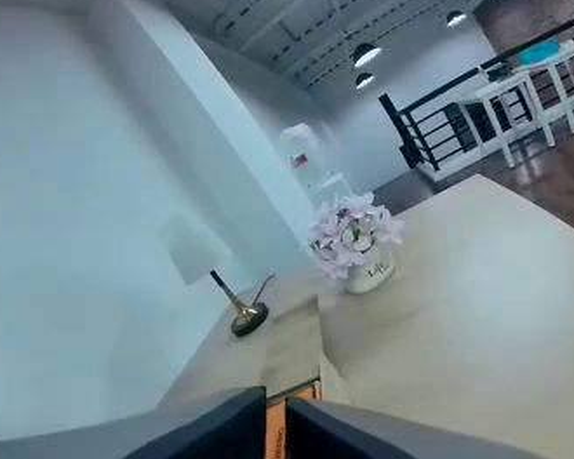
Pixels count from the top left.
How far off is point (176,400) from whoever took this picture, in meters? approximately 0.581 m
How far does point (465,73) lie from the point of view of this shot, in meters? approximately 2.449 m
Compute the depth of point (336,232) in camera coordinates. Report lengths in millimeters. approximately 491 mm
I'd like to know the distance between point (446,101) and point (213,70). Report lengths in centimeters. approximately 353.0 cm
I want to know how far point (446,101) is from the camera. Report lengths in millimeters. approximately 3462 mm
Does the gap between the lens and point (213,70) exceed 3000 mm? no
